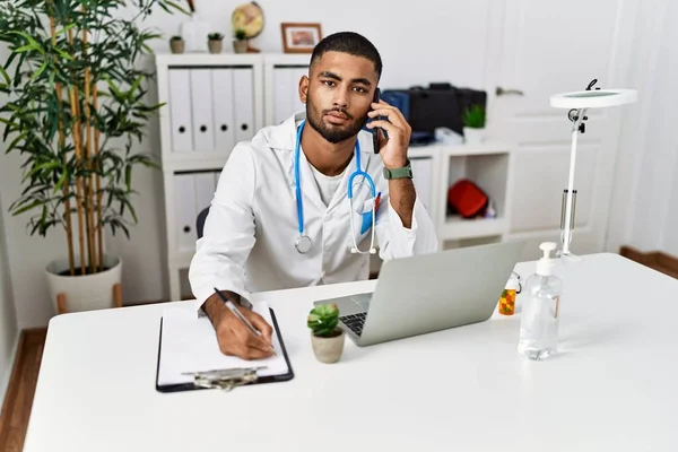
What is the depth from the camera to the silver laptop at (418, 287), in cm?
125.5
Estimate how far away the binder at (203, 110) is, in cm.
282.2
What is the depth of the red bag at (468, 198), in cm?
344.9
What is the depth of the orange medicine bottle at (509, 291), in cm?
142.4
